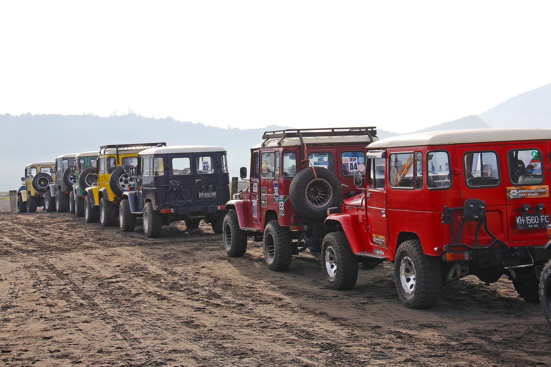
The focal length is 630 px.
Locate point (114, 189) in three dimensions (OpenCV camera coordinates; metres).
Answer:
(-4.94, 0.17, 19.38)

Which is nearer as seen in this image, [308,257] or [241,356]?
[241,356]

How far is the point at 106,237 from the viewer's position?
17.4 meters

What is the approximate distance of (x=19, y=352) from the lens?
255 inches

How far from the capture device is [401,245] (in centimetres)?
783

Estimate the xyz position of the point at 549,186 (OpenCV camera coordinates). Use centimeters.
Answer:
(324, 3, 745)

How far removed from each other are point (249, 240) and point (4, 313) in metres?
8.26

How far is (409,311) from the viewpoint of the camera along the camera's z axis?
25.4 ft

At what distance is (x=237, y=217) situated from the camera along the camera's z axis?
41.7 ft

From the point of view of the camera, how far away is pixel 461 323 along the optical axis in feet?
23.3

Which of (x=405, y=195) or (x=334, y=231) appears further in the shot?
(x=334, y=231)

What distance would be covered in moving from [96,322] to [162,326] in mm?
900

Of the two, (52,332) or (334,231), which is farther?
(334,231)

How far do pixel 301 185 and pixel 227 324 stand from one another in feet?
11.0

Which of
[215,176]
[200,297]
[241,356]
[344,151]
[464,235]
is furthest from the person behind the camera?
[215,176]

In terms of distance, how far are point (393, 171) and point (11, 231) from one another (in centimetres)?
1591

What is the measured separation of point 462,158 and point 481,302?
82.2 inches

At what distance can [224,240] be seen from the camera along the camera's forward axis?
1329cm

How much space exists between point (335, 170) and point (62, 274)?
5235 millimetres

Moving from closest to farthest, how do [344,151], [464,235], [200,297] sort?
[464,235], [200,297], [344,151]

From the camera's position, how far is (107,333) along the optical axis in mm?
7094

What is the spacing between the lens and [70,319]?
7867 millimetres

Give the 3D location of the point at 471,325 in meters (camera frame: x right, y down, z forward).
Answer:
(2.17, 1.57, 6.98)
